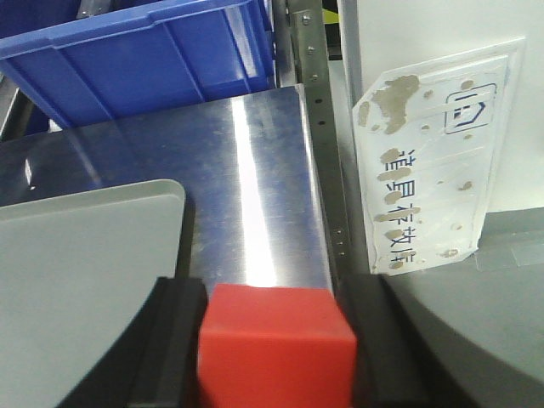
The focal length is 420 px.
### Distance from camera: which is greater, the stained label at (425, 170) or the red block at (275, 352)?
The stained label

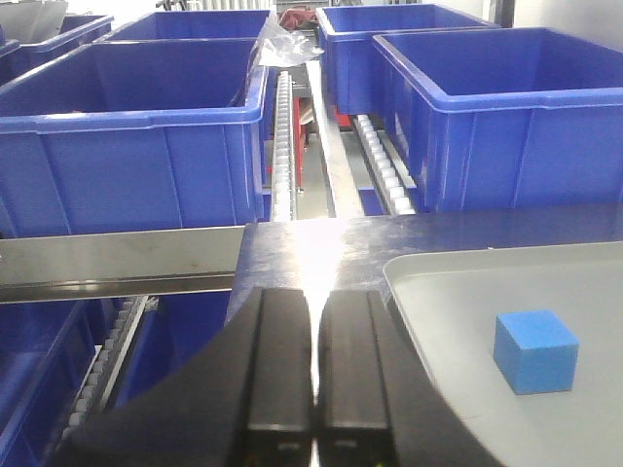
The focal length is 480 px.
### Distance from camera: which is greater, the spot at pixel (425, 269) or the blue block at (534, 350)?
The spot at pixel (425, 269)

